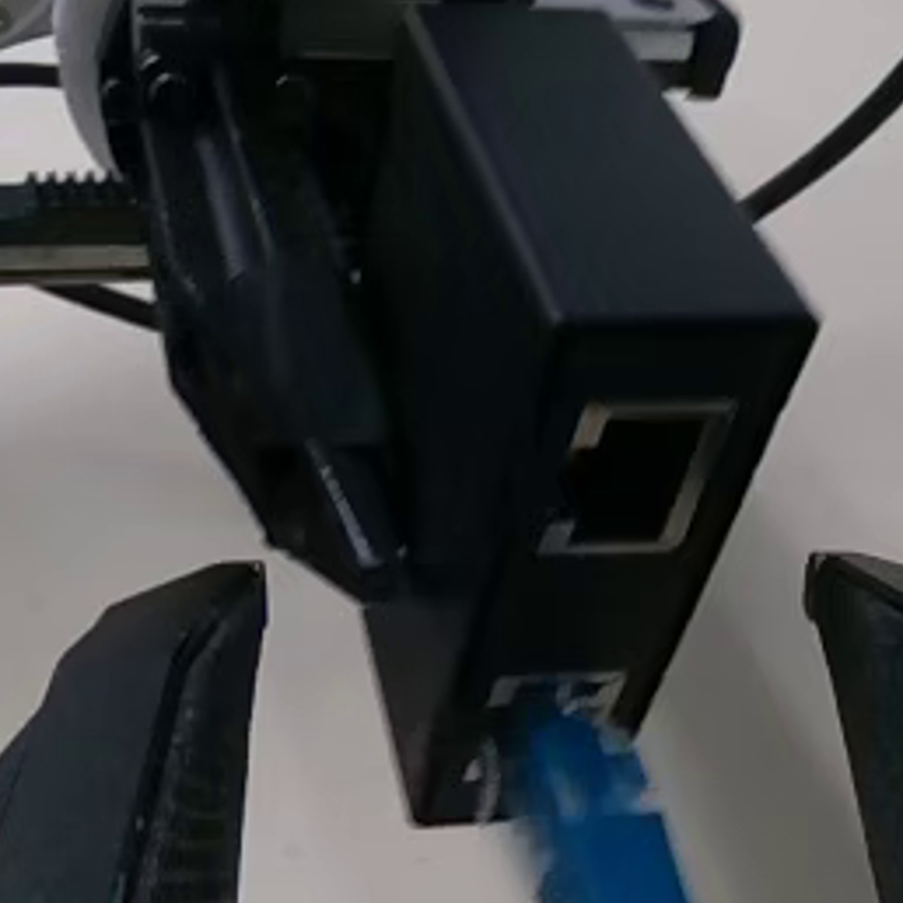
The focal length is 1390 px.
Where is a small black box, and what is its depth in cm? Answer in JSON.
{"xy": [593, 323], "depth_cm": 8.8}
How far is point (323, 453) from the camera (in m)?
0.117
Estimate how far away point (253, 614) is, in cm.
10.4
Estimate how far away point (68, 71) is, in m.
0.191
